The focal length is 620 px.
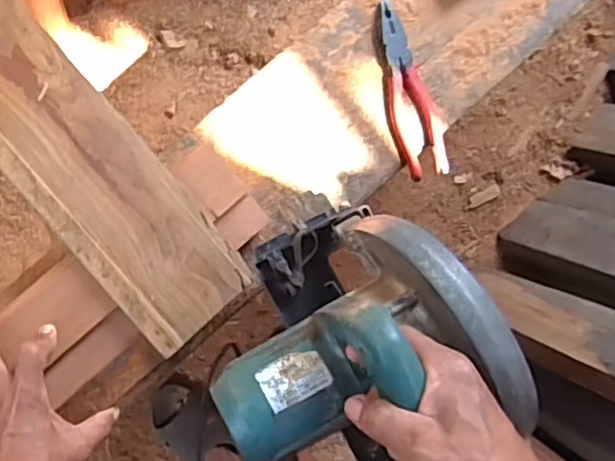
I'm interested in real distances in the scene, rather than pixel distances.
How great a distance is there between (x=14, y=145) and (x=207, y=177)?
7.17 inches

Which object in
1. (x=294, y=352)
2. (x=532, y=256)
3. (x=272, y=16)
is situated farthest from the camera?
(x=532, y=256)

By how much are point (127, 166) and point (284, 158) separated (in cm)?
17.6

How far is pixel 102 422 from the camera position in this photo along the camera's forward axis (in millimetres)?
553

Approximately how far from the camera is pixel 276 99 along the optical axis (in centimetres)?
67.2

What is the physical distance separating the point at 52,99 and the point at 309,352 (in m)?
0.332

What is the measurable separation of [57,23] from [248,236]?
0.471 metres

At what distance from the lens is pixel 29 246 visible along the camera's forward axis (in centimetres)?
80.9

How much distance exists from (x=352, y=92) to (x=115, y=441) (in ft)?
2.830

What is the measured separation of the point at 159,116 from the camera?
2.969 ft

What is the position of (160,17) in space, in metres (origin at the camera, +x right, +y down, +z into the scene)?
(-0.226, -0.327, 0.932)

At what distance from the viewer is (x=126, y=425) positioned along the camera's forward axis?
1.190 meters

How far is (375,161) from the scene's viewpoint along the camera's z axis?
0.686 meters

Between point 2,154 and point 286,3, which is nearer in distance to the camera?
point 2,154

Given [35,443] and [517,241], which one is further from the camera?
[517,241]

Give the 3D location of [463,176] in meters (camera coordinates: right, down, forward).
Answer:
(0.312, -0.111, 1.324)

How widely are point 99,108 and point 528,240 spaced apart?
3.056ft

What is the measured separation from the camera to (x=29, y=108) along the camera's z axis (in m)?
0.553

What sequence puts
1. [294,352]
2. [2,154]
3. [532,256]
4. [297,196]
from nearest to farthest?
[294,352], [2,154], [297,196], [532,256]

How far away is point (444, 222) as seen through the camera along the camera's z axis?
1.319 m

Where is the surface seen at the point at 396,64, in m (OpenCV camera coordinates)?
(0.092, -0.176, 0.681)

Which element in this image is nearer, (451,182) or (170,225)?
(170,225)

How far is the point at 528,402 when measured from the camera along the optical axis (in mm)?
458
